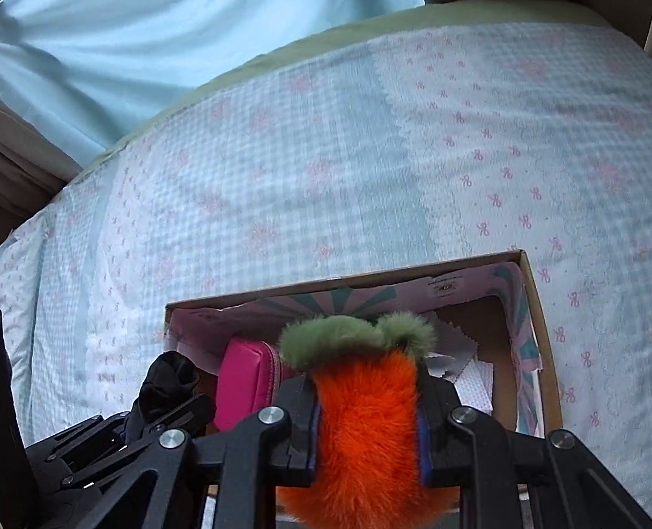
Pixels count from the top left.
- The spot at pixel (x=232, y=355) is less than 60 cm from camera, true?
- yes
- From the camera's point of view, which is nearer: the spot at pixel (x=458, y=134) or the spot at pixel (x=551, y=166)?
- the spot at pixel (x=551, y=166)
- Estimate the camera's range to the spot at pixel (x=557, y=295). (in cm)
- 26.0 cm
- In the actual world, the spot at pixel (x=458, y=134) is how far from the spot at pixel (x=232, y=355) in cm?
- 35.1 cm
